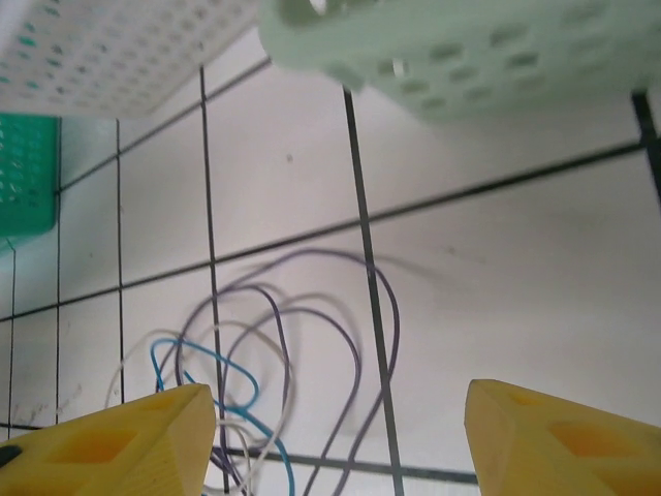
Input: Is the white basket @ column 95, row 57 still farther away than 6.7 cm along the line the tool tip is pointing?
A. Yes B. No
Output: A. Yes
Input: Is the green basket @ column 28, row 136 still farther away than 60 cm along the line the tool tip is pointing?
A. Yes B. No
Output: B. No
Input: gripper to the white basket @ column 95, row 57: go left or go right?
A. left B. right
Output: A. left
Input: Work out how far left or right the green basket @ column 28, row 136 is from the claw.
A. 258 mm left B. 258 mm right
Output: A. 258 mm left
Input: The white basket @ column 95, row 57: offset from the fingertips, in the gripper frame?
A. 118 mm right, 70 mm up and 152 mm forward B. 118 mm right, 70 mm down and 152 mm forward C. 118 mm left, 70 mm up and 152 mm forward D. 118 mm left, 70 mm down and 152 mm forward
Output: C. 118 mm left, 70 mm up and 152 mm forward
